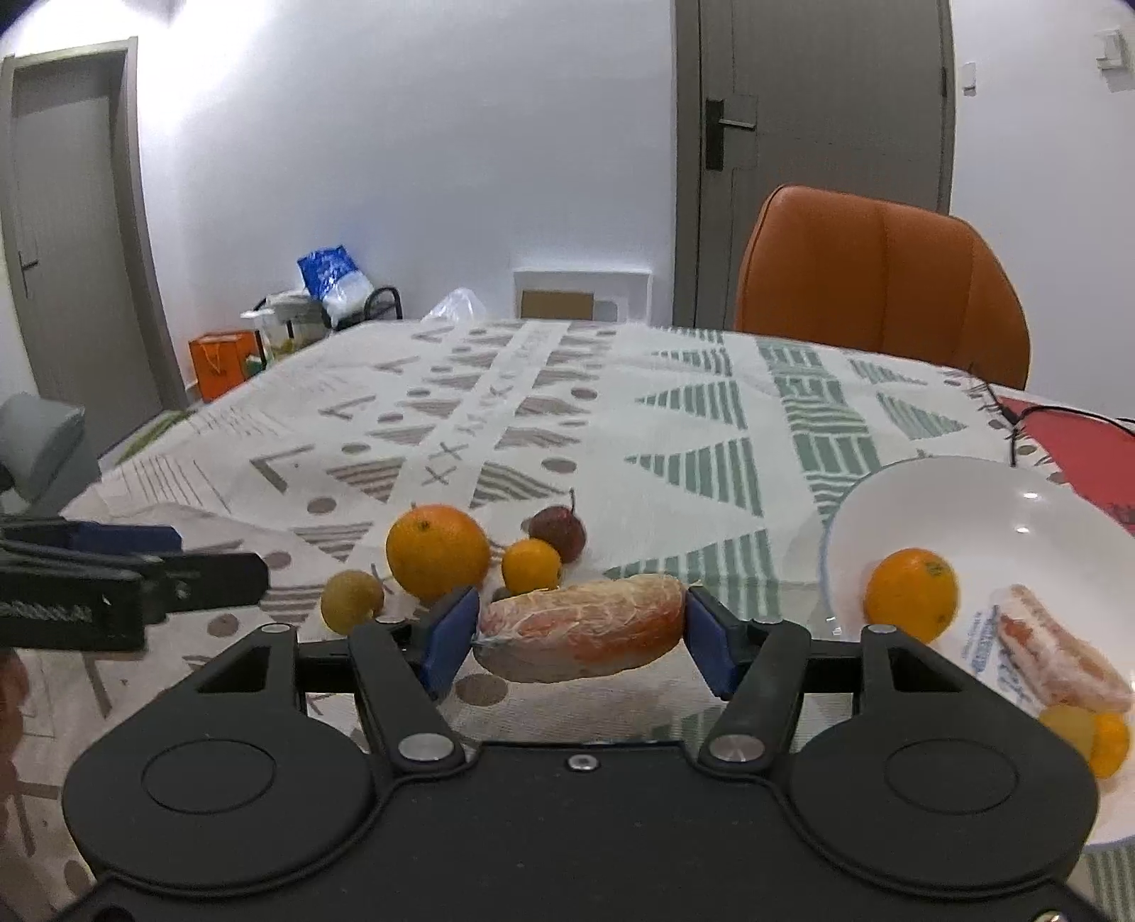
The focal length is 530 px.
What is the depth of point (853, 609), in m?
0.164
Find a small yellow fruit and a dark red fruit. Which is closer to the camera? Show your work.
Small yellow fruit: at (352, 601), depth ≈ 18.5 cm
Dark red fruit: at (561, 532), depth ≈ 22.3 cm
Comparison: 18.5 < 22.3
Closer to the camera: small yellow fruit
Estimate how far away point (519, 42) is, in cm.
126.9
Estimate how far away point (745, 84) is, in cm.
121.1
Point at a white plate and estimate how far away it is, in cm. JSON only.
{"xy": [958, 497], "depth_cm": 21.1}
